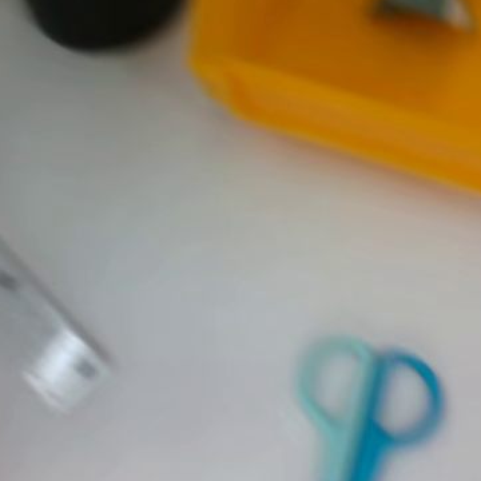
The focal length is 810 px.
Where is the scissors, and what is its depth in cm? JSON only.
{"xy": [357, 441], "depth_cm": 28.8}
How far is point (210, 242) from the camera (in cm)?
31.3
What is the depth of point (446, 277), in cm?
30.3
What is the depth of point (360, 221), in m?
0.312
